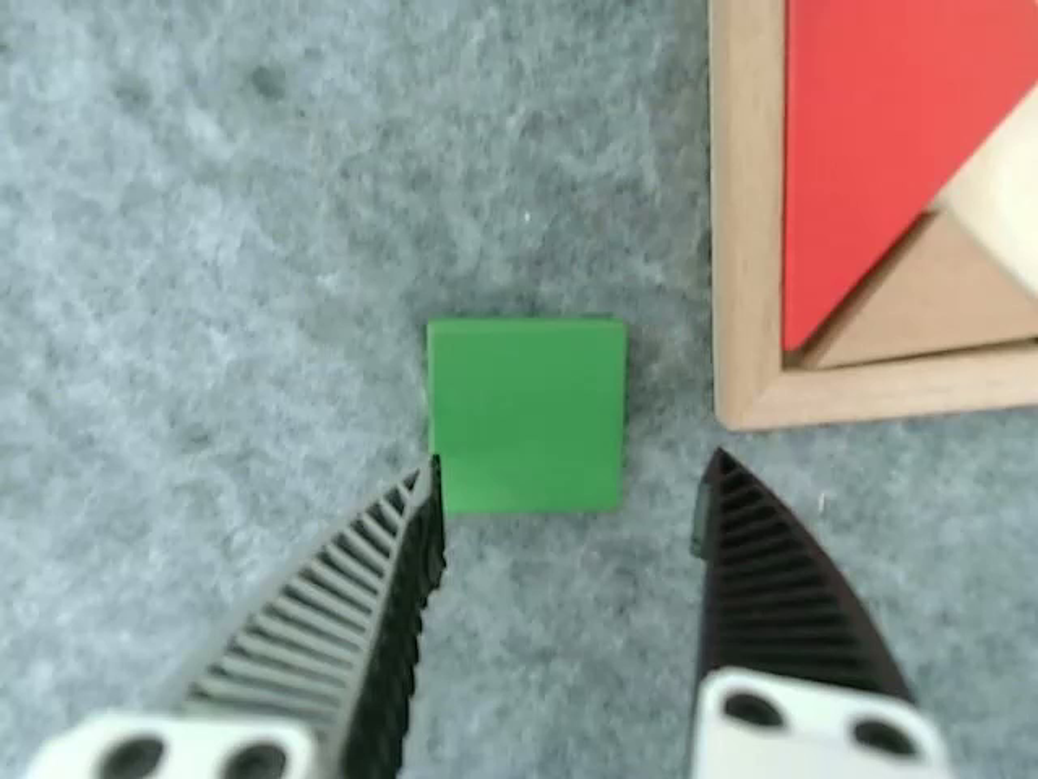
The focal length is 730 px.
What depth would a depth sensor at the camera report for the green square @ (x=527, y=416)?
Maybe 132 mm.
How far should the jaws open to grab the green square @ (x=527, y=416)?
My estimate is 36 mm.
